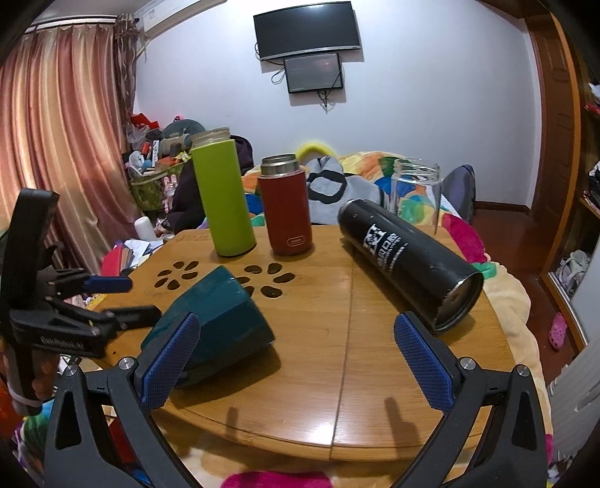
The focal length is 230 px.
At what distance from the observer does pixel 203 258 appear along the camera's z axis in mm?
342

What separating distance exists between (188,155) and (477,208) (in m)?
2.566

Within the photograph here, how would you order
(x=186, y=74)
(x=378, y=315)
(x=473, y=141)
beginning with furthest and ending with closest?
(x=186, y=74) → (x=473, y=141) → (x=378, y=315)

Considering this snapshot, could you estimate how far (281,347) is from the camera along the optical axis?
7.18 inches

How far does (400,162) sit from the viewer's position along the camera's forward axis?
25.7cm

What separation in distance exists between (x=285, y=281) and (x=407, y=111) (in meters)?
1.749

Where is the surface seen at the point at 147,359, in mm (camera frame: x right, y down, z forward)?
(-55, 41, 67)

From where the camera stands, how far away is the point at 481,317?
167 millimetres

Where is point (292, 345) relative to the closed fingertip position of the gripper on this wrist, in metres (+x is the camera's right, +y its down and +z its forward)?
(-0.003, 0.044, 0.055)

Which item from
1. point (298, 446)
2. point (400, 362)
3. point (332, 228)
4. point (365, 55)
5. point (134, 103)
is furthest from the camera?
point (134, 103)

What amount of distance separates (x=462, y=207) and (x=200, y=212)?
170.0 centimetres

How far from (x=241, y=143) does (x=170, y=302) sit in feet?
3.333

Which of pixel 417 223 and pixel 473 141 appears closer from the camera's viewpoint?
pixel 417 223

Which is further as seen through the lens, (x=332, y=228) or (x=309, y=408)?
(x=332, y=228)

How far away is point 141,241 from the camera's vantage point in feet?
2.741

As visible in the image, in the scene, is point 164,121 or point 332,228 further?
point 164,121

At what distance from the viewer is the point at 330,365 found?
0.162 meters

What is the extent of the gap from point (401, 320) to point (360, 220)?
175 millimetres

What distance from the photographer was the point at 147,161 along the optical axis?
5.246ft

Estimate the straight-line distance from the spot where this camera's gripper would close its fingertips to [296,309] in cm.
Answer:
9.5

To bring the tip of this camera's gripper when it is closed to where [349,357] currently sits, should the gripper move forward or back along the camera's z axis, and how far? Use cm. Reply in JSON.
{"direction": "forward", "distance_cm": 3.8}

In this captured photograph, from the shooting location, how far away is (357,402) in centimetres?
13.2

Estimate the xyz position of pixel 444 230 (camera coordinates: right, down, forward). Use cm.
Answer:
(24.9, -3.1, 32.7)

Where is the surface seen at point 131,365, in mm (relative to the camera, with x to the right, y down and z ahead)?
(-60, 43, 62)

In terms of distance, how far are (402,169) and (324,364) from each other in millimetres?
235

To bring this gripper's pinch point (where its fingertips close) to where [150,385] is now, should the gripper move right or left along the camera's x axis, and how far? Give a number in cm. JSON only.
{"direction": "left", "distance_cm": 5.1}

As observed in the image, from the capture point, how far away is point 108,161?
1.350 metres
